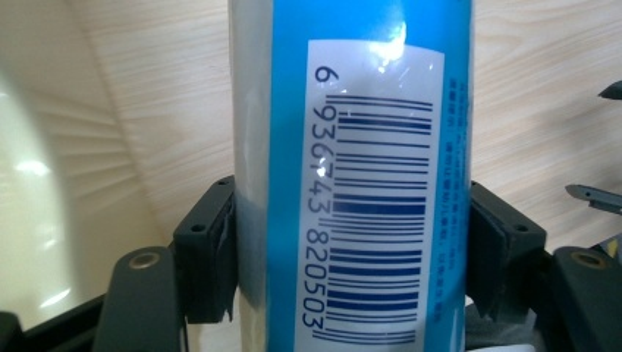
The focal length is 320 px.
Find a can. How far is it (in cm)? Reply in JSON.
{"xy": [351, 71], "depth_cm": 6.1}
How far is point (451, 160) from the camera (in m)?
0.069
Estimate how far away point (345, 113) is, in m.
0.062
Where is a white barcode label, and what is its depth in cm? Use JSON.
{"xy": [374, 81], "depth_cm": 6.1}
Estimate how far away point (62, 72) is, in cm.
22.1
